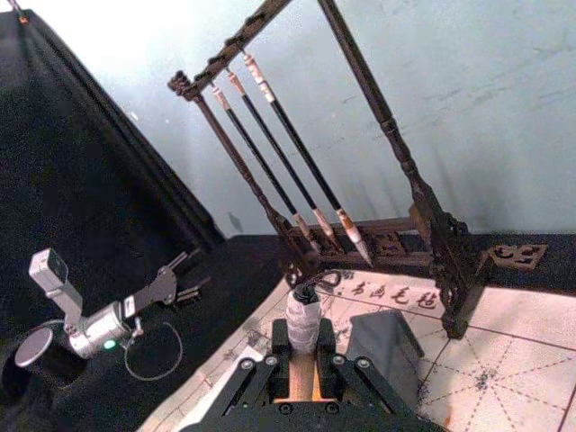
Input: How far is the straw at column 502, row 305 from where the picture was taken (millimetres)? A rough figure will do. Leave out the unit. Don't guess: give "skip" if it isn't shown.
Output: skip
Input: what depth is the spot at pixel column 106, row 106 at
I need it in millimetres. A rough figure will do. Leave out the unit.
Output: 1032
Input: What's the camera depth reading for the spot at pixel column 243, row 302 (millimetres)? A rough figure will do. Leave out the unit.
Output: 662
